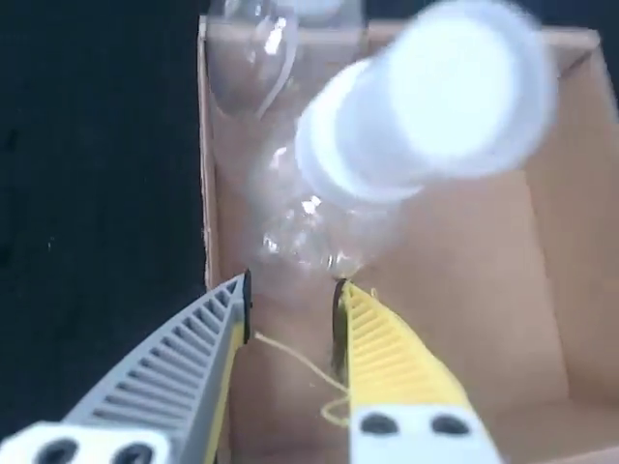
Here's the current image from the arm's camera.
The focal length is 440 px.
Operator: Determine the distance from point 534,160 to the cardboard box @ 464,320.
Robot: about 3.3 inches
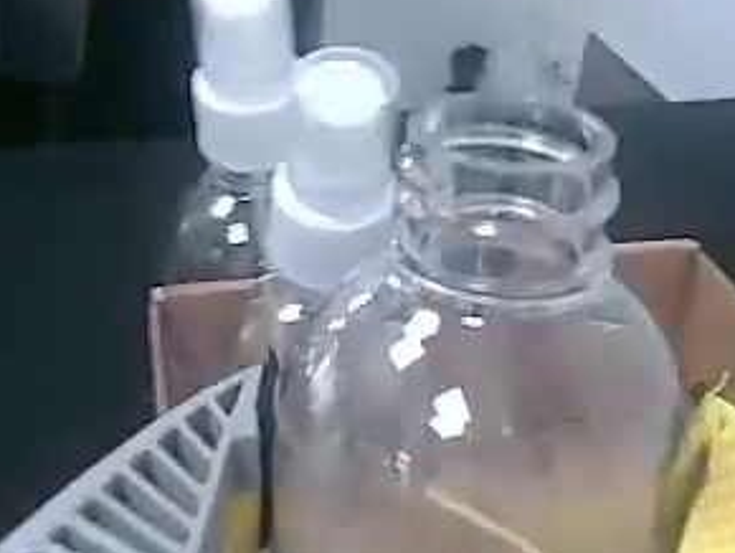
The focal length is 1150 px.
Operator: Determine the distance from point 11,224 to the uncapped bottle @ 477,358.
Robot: about 13.9 inches
